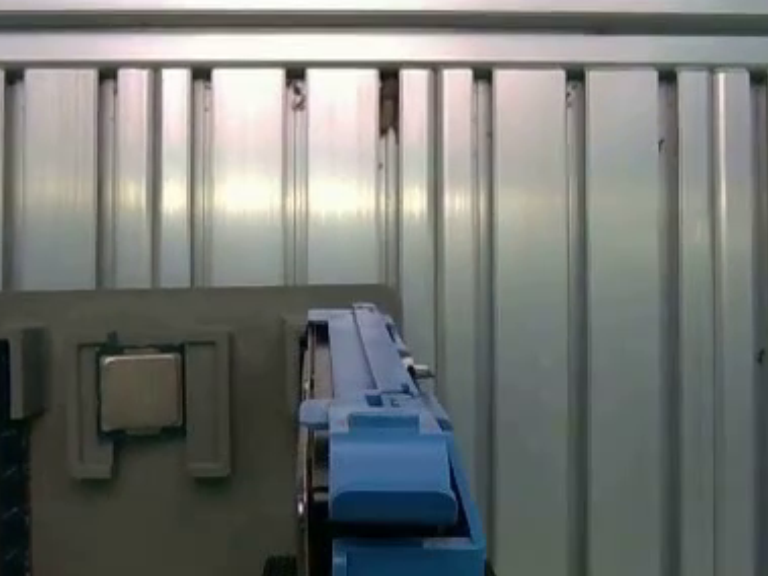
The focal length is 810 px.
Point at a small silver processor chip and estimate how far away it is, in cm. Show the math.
Location: (138, 388)
Endpoints: (138, 352), (142, 435)
Apparent size = √((142 - 138)² + (435 - 352)²) = 83 px
Actual size ≈ 3.3 cm
Distance from the camera = focal length · actual size / apparent size = 810 · 3.3 / 83 = 32.2 cm
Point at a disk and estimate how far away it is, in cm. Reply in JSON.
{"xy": [386, 540], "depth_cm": 11.4}
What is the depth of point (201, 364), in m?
0.324
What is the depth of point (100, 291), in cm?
33.1
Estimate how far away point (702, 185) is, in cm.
34.4
